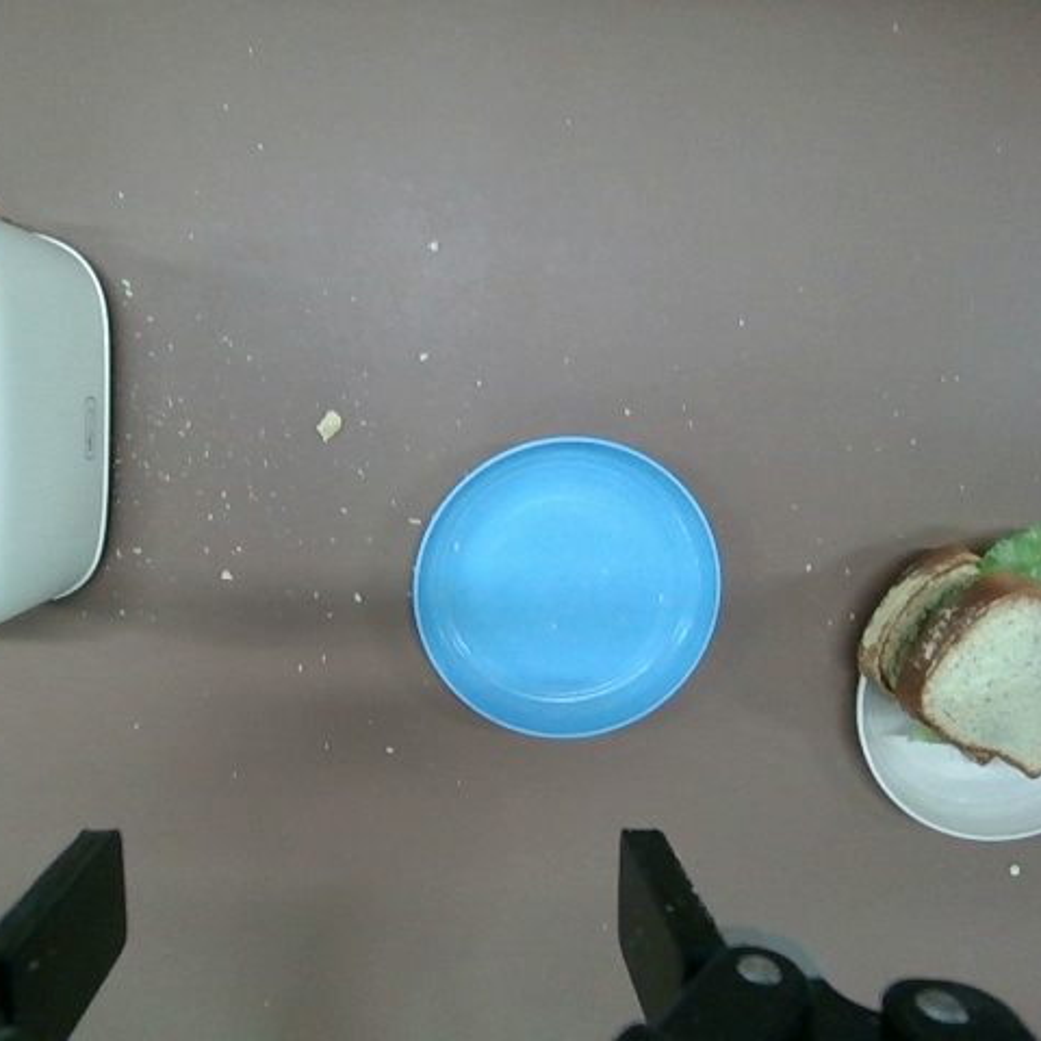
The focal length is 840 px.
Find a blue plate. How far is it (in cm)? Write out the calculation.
Position in the image: (567, 564)
Edge pixels: (415, 587), (718, 587)
Size in pixels = 718 − 415 = 303 px
True size ≈ 19.7 cm
Distance = focal length × true size ÷ size in pixels = 840 × 19.7 ÷ 303 = 54.6 cm
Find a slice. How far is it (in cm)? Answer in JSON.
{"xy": [1007, 673], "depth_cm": 49.4}
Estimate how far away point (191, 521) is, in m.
0.558
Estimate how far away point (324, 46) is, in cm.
51.5
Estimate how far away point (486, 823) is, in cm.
58.9
